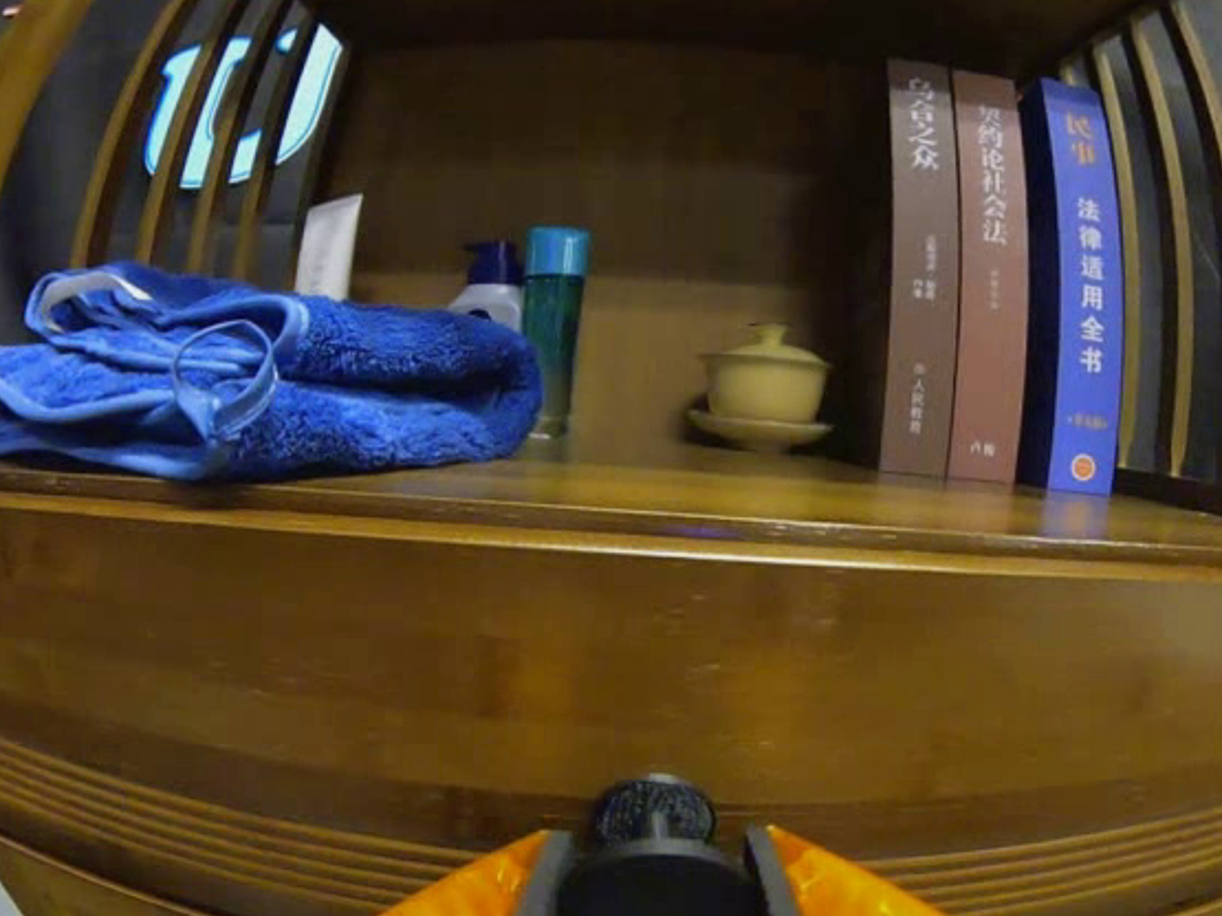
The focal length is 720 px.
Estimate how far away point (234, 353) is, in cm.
15.9
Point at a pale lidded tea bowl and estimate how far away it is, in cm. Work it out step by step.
Position in the image: (765, 377)
Opposite edges: (706, 368), (820, 409)
Apparent size = sqrt((820 - 706)^2 + (409 - 368)^2) = 121 px
Actual size: about 6.9 cm
Distance = focal length * actual size / apparent size = 720 * 6.9 / 121 = 41.1 cm
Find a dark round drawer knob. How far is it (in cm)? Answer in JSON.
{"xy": [652, 873], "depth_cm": 11.7}
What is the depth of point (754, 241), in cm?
45.0
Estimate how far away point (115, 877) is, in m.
0.141
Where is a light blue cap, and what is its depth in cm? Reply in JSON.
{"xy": [560, 252], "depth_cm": 37.0}
